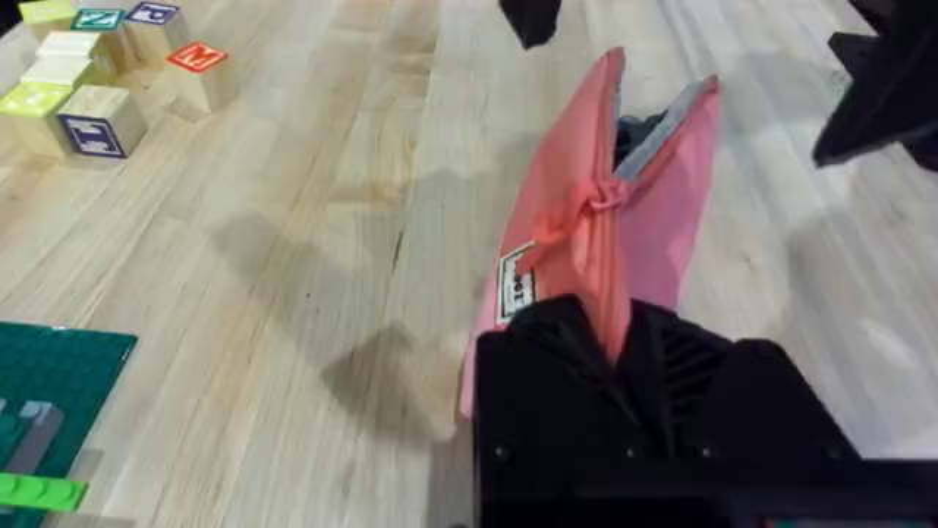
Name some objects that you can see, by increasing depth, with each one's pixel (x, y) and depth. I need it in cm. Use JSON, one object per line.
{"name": "bright green toy brick", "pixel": [43, 493], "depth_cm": 15.6}
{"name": "green building baseplate", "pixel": [75, 371], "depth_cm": 23.5}
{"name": "wooden letter block", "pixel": [32, 109], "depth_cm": 30.0}
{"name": "wooden letter block", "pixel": [97, 120], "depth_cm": 30.5}
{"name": "wooden letter block", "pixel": [202, 77], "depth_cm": 34.2}
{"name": "wooden letter block", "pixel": [68, 44], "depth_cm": 34.5}
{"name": "wooden letter block", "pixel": [157, 30], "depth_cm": 37.3}
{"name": "wooden letter block", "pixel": [120, 47], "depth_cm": 37.4}

